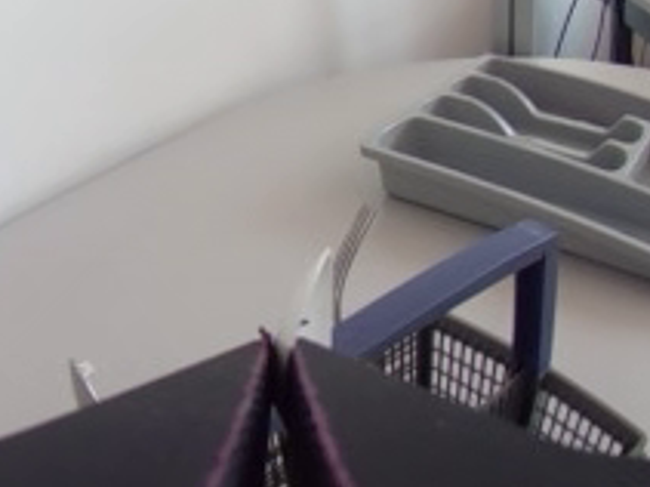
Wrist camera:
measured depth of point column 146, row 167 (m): 0.789
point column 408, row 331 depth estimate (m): 0.230
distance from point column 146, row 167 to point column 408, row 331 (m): 0.617
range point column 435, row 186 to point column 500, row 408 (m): 0.342
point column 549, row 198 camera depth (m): 0.651
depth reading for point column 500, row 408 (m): 0.331
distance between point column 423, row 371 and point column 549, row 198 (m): 0.358
